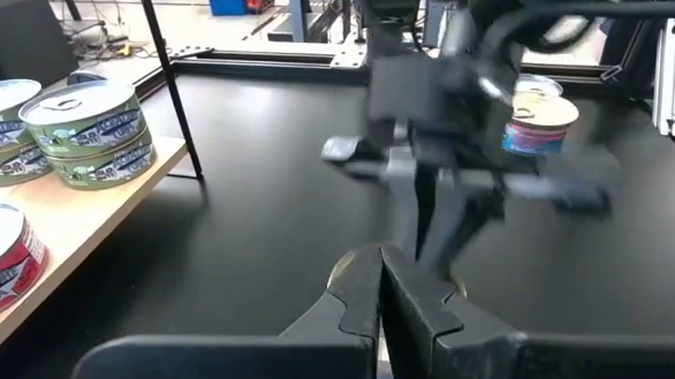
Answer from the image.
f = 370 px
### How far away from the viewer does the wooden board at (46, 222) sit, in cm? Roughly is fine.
30 cm

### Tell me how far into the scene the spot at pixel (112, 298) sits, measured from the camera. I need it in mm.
290 mm

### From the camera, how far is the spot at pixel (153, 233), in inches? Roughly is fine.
14 in

